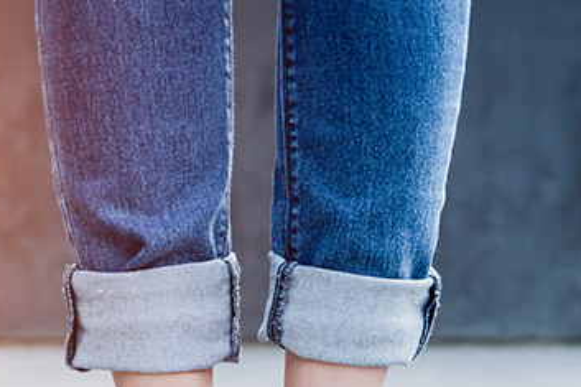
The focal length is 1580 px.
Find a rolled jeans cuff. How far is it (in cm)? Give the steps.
Pixel: (348, 315)
Edges: (265, 307), (432, 321)
Apparent size = √((432 − 265)² + (321 − 307)²) = 168 px
True size ≈ 9.6 cm
Distance = focal length × true size ÷ apparent size = 1580 × 9.6 ÷ 168 = 90.3 cm
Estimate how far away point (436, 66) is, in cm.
89.0
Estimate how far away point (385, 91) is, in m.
0.881
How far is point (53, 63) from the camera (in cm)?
88.1
